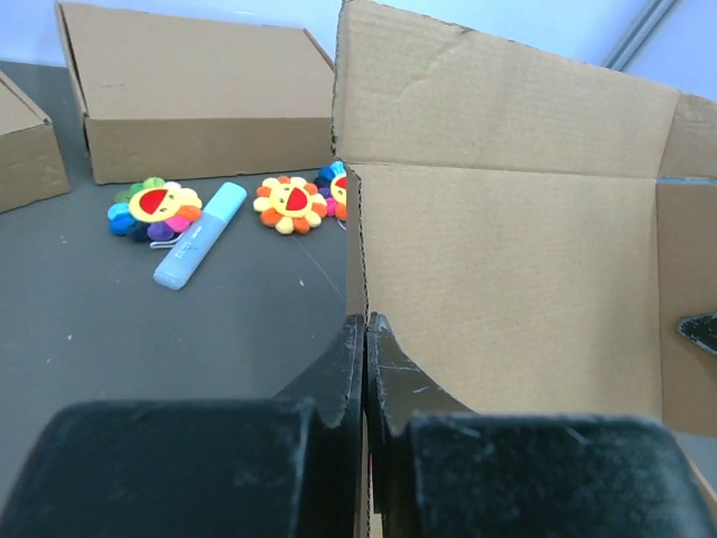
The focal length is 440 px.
Which is nearer in depth, pixel (x=99, y=212) or pixel (x=391, y=52)?
A) pixel (x=99, y=212) B) pixel (x=391, y=52)
Answer: B) pixel (x=391, y=52)
Find the distance between pixel (x=103, y=298) and the camera.
A) 0.14 m B) 0.31 m
Answer: B) 0.31 m
Which is further into the scene, pixel (x=392, y=66) or pixel (x=501, y=283)?
A) pixel (x=501, y=283) B) pixel (x=392, y=66)
Answer: A) pixel (x=501, y=283)
Tell me how far into the scene pixel (x=276, y=80) sits, measured from the camera.
A) 0.44 m B) 1.80 m C) 0.89 m
Answer: A) 0.44 m
what is distance of pixel (x=486, y=16) to the camera
A) 0.27 m B) 0.41 m C) 0.62 m D) 0.95 m
Answer: C) 0.62 m
Can you estimate how far pixel (x=392, y=66) is from pixel (x=501, y=283)?
A) 0.07 m B) 0.12 m C) 0.03 m D) 0.04 m
Answer: B) 0.12 m
